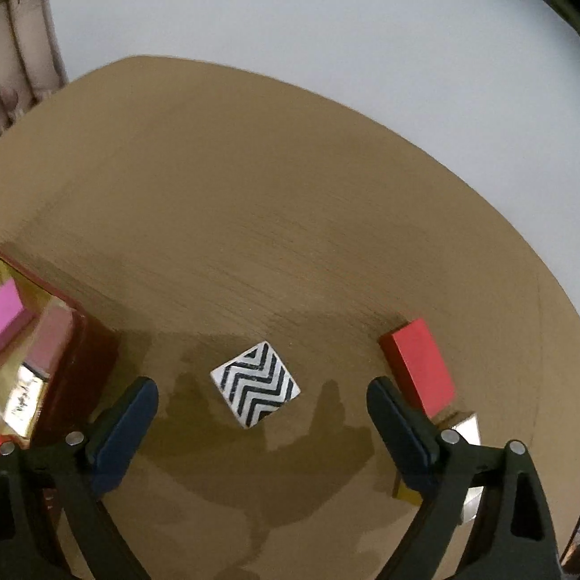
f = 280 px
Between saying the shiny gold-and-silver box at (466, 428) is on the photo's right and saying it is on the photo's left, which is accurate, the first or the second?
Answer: The first
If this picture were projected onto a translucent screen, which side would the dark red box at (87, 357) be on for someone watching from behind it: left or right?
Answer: Right
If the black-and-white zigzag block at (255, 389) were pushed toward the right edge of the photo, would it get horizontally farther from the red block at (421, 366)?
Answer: No
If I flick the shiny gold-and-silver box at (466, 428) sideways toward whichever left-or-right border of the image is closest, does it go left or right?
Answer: Right
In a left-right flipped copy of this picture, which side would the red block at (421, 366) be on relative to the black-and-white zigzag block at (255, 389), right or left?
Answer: Left
